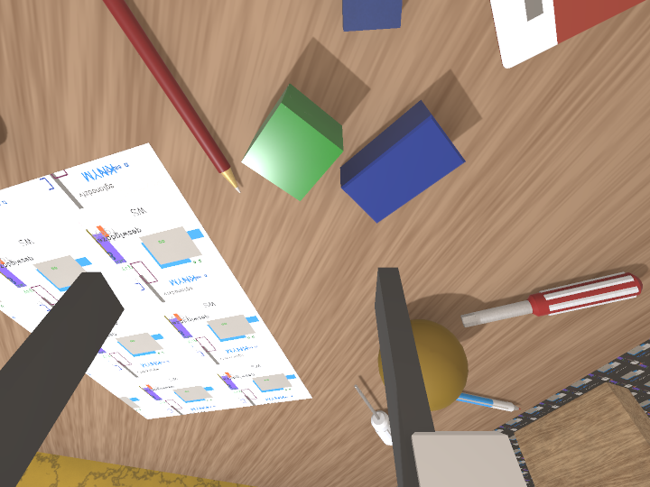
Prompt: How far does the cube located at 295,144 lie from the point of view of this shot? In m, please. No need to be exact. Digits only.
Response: 0.15

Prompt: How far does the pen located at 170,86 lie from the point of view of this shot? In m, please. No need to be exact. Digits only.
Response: 0.16

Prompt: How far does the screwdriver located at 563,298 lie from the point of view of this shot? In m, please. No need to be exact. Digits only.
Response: 0.24

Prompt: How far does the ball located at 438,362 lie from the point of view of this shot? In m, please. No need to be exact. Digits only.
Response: 0.23

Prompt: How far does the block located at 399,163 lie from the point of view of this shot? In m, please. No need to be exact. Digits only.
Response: 0.16

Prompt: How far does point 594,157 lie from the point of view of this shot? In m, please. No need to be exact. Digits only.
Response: 0.19

